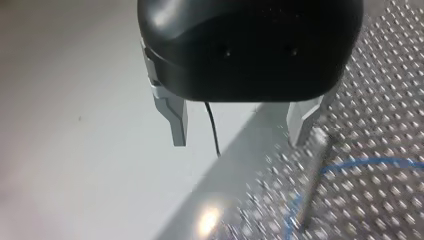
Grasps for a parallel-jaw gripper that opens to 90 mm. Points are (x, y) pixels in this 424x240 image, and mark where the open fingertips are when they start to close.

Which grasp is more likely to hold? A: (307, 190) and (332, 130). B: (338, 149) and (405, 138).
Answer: A

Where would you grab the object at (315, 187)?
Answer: [[303, 170], [335, 151]]

